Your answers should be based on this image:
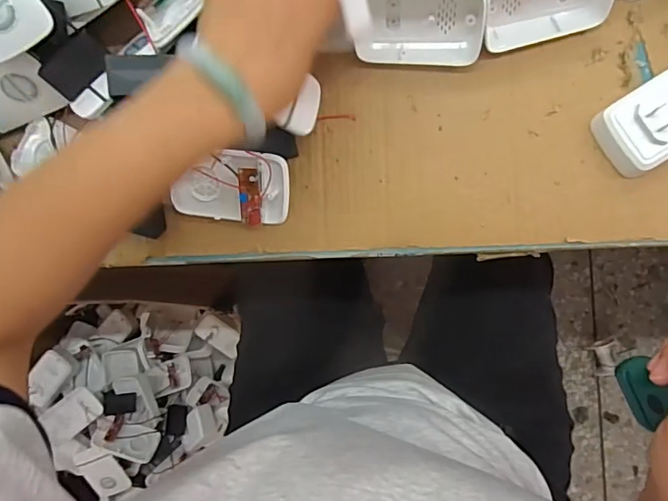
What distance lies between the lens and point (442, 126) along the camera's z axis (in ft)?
1.29

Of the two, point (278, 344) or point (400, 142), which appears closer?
point (400, 142)

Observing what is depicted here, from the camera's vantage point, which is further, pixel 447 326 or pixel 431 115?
pixel 447 326

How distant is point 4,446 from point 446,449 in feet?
0.92

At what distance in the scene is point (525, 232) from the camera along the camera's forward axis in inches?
15.11

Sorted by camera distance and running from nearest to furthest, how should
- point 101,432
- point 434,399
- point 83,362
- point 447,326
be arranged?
point 434,399
point 447,326
point 101,432
point 83,362

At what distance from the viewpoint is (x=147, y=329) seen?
2.777 feet

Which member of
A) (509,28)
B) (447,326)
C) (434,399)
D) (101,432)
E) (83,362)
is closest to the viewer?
(509,28)

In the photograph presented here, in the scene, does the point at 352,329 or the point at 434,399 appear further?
the point at 352,329

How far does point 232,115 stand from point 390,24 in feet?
0.60

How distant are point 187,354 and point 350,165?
23.80 inches

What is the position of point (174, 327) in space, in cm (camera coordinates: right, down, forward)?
(-27.7, 13.6, 89.9)

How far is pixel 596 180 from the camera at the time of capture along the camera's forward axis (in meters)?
0.38

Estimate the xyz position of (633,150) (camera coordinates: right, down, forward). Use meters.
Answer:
(0.220, -0.074, 0.352)

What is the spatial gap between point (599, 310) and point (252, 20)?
3.432 ft

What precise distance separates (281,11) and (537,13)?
0.22 m

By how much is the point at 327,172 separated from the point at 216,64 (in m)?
0.15

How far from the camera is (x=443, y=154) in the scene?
392mm

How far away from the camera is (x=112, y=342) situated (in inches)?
37.18

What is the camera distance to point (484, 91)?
390 mm

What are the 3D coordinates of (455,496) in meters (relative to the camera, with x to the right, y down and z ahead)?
(0.068, 0.135, 0.272)

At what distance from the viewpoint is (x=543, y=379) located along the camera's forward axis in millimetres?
568

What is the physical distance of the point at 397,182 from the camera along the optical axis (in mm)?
394
